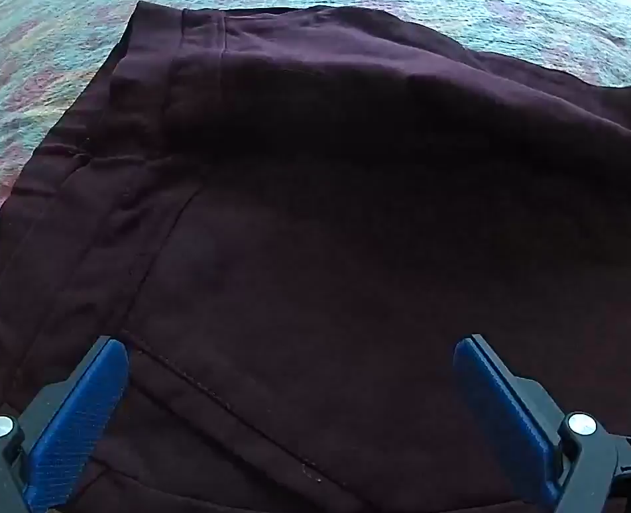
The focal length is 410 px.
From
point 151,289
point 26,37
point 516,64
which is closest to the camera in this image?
point 151,289

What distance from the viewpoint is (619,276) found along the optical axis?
0.592 feet

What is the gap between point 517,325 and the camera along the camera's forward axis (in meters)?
0.167

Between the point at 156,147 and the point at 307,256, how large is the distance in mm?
109

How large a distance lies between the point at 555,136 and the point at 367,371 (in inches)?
6.40

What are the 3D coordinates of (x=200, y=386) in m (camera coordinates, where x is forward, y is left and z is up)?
(0.148, 0.044, -0.051)

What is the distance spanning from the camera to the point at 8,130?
24.1 centimetres

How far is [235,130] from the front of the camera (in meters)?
0.212

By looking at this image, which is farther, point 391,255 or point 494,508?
point 391,255

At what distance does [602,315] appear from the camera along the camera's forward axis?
6.65 inches

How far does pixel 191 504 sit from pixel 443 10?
0.436m

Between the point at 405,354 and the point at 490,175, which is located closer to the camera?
the point at 405,354

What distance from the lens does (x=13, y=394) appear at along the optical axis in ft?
0.452

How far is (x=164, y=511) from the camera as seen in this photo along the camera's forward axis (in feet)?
0.397

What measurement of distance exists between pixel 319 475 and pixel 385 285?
0.276ft

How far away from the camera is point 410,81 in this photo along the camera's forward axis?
7.72 inches

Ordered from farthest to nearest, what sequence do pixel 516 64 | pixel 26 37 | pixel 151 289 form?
pixel 26 37, pixel 516 64, pixel 151 289

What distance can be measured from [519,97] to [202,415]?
22.1 cm

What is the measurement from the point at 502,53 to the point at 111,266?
33.9cm

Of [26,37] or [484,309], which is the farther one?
[26,37]

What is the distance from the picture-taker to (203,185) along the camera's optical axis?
201 mm

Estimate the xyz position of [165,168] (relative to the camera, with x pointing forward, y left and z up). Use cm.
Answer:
(20.5, 8.0, 4.7)

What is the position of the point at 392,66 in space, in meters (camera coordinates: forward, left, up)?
(0.204, -0.044, 0.103)
